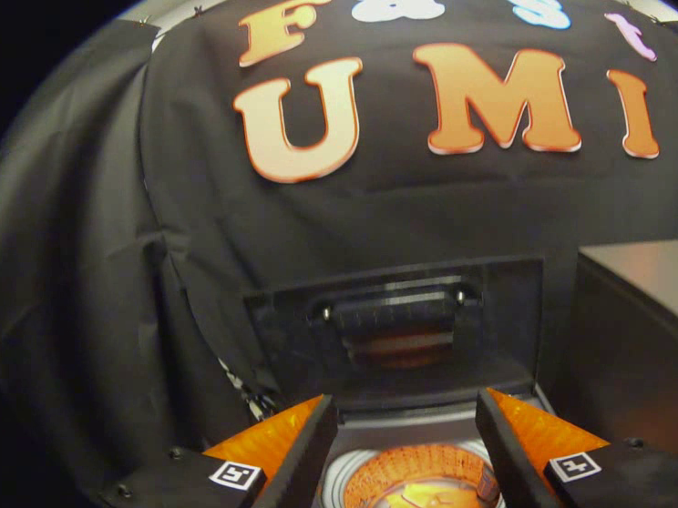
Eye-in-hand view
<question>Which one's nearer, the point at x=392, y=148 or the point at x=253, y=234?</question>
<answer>the point at x=392, y=148</answer>
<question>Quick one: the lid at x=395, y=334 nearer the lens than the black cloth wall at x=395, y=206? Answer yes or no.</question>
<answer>yes</answer>
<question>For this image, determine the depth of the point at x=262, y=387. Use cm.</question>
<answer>88.5 cm</answer>
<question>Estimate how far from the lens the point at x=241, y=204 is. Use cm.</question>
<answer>75.4 cm</answer>
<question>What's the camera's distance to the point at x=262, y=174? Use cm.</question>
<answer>70.0 cm</answer>
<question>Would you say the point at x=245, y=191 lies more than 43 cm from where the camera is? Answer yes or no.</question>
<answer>yes</answer>
